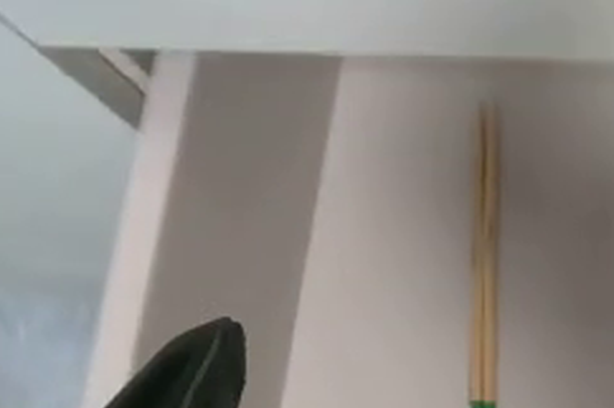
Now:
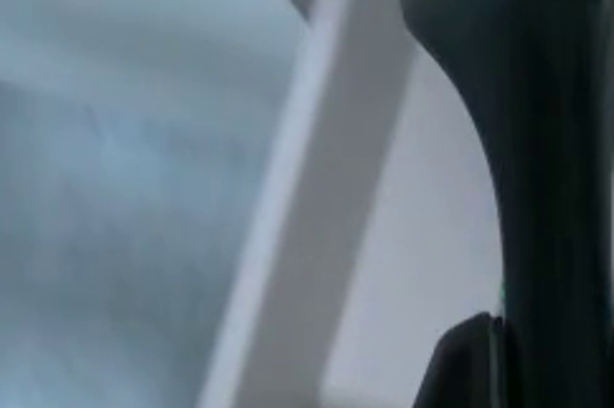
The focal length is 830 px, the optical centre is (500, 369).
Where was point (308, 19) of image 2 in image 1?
[140, 122]
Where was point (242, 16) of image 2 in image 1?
[58, 138]
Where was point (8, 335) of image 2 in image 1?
out of view
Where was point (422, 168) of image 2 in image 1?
[345, 309]
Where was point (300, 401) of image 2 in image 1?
out of view
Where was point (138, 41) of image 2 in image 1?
out of view
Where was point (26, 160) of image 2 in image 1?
out of view
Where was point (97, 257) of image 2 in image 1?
out of view
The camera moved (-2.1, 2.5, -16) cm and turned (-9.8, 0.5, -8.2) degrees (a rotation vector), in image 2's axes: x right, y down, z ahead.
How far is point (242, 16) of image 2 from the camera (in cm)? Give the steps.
Same point in image 1: (58, 138)
Lens distortion: small
With the camera's turn undone = (58, 138) rotated by (9.8, -0.5, 8.2) degrees = (67, -94)
Shift in x = 67 − 242 = -175 px
Pixels from centre = 67 − 500 = -433 px
Depth = (focal length × move right − pixels from centre × move ahead) / shift = (830 × (-2.1) − (-433) × (-16)) / (-175) = (-1743 − 6928) / (-175) = -8671 / (-175) = 49.5 cm
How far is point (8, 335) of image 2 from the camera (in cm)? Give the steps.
Same point in image 1: out of view, so can't triangulate
Depth ≈ 105.0 cm
